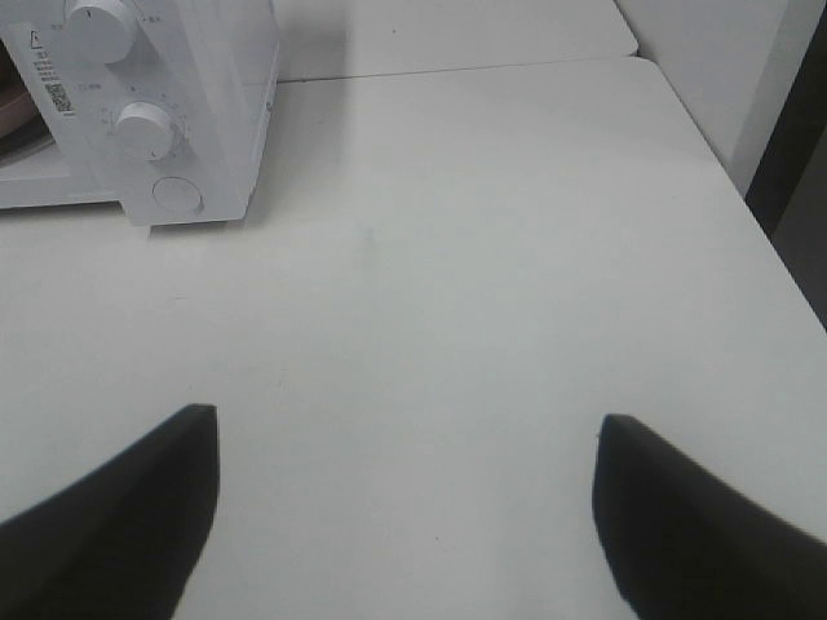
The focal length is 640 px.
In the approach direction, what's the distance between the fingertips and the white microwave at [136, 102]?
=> 0.369 m
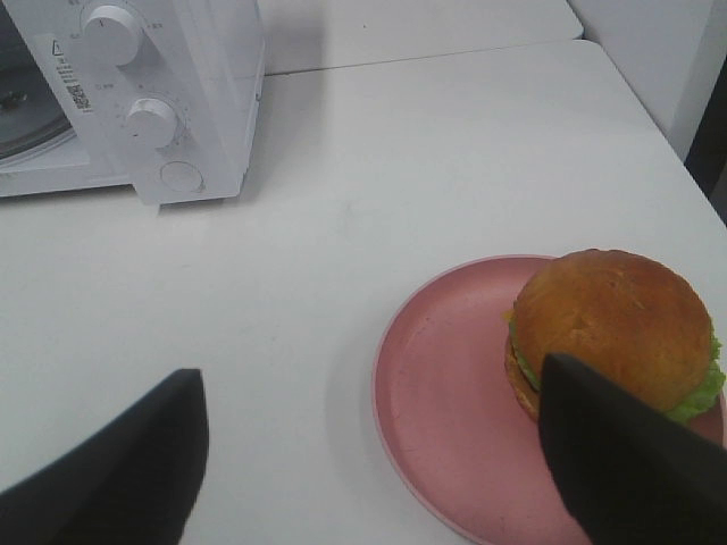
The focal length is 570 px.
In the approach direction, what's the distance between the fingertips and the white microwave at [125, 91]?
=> 0.370 m
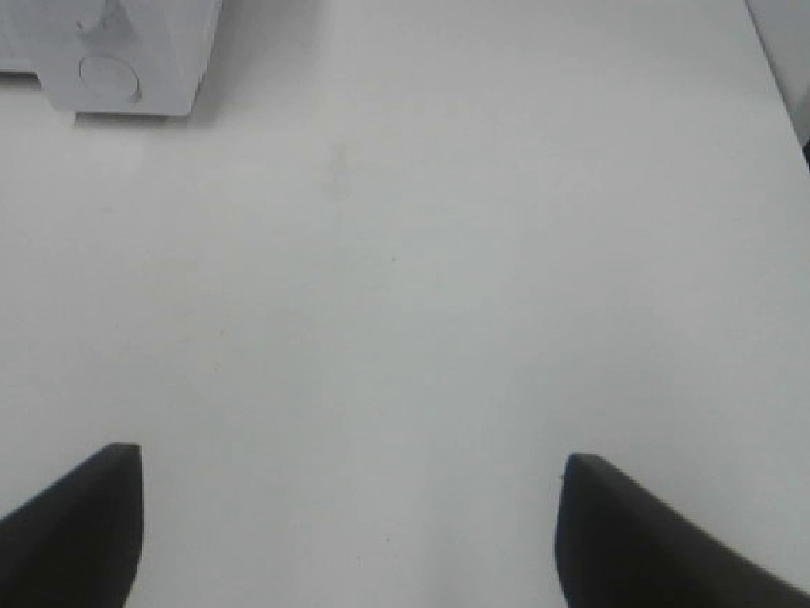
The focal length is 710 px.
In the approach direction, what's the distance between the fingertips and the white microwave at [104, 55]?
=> 0.365 m
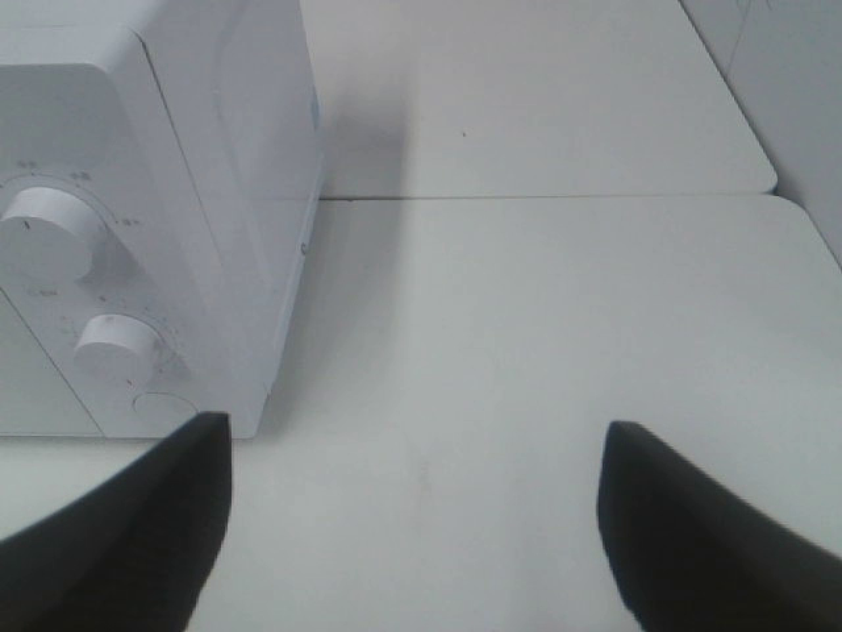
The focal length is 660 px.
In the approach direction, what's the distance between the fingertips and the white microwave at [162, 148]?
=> 0.180 m
